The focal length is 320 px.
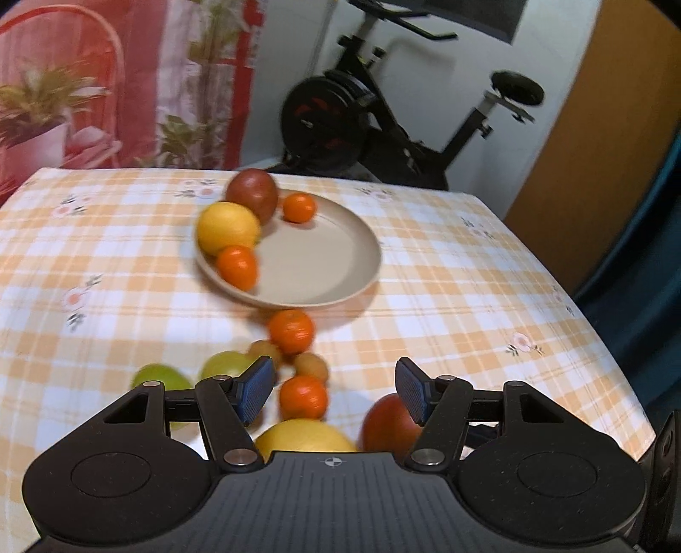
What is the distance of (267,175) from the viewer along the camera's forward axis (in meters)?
0.319

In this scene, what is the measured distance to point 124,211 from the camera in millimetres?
325

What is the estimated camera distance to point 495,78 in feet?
2.555

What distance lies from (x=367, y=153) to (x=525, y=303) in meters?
1.080

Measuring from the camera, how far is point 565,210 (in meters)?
0.667

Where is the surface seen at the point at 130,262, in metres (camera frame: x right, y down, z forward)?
(-0.206, -0.026, 0.274)

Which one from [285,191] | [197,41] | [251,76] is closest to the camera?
[285,191]

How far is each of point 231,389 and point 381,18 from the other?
1.312 meters

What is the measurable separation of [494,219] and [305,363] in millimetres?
508

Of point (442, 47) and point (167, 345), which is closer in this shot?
point (167, 345)

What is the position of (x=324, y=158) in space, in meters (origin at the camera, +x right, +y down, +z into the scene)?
(-0.040, -0.591, 1.355)

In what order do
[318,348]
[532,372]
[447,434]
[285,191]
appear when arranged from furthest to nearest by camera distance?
[285,191] → [532,372] → [318,348] → [447,434]

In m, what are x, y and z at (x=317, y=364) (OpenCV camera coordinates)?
(-0.012, 0.054, 0.225)

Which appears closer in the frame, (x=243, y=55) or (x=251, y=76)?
(x=243, y=55)

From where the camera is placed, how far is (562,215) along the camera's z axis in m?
0.679

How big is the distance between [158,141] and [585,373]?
0.977m

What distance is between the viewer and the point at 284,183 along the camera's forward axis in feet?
1.496

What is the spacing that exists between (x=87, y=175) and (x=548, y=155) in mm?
998

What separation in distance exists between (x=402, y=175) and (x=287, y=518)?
1325mm

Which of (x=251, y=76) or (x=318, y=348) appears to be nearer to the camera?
(x=318, y=348)

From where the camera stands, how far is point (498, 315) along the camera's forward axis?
0.348 m

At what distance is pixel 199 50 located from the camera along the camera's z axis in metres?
0.587

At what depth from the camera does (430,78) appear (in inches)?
45.41
